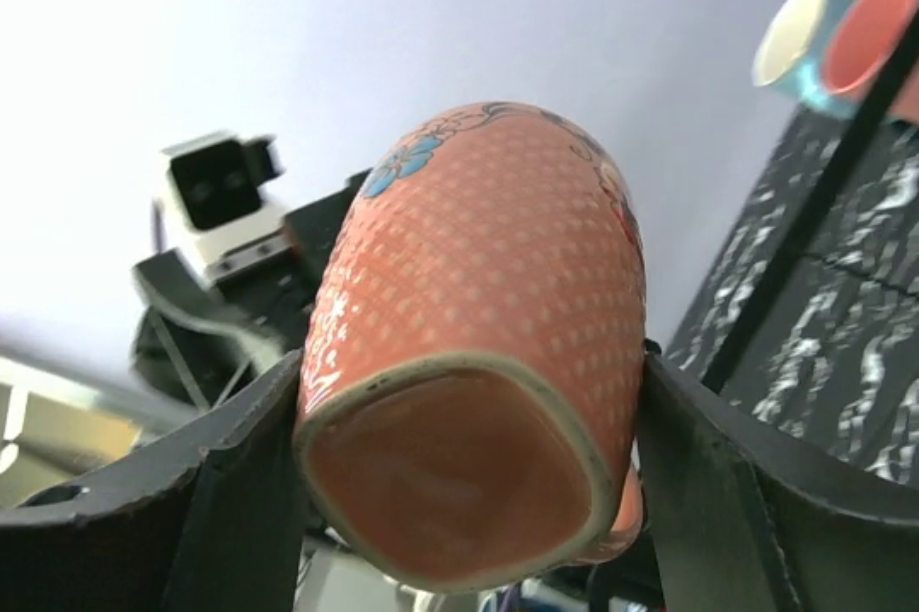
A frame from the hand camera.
What's the actual width across the mug @ (479, 323) (cm)? Roughly is fine. Write numbers in words.
Six centimetres
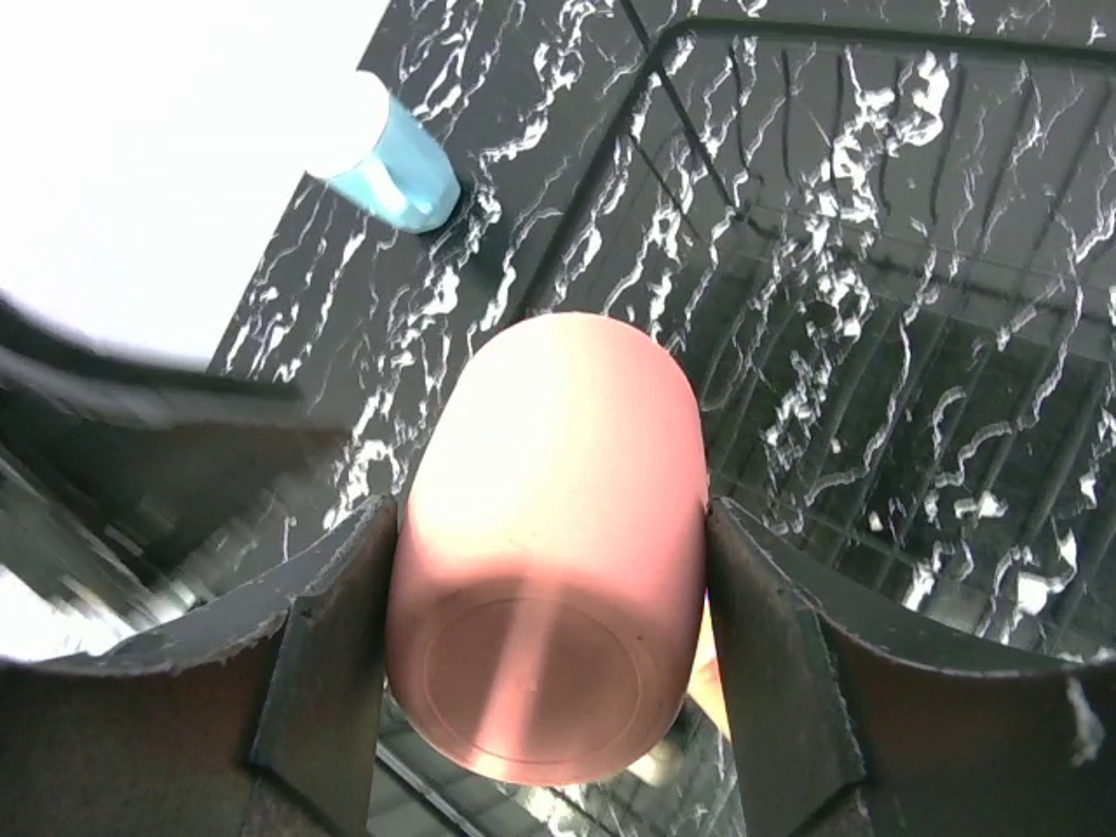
What's the actual width across the pink cup @ (550, 539) (cm)? Roughly is fine. Write numbers in words.
Six centimetres
